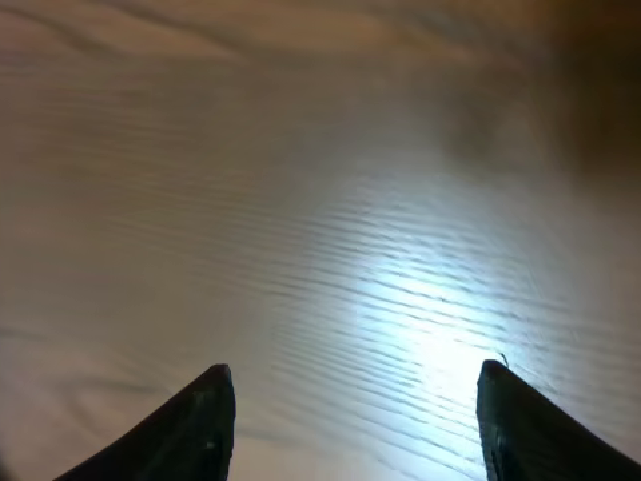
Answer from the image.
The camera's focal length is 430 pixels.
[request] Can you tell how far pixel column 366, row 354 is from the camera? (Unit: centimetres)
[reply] 18.1
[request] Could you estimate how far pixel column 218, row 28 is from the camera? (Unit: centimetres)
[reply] 16.8
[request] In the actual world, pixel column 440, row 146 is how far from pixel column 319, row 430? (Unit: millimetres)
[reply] 145
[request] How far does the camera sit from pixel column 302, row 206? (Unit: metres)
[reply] 0.174
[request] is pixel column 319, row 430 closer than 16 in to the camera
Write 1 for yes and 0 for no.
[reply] 1
